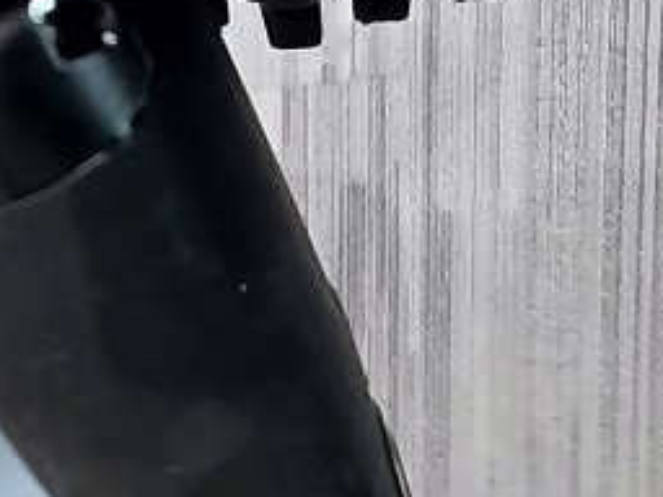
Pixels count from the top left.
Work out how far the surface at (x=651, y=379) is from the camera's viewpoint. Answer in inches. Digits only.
25

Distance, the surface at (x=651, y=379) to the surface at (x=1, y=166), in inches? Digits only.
25

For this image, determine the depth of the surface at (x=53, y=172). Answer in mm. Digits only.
64

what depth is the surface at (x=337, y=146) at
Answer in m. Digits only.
0.80

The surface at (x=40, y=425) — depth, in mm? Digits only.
77

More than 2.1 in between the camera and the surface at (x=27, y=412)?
Yes.

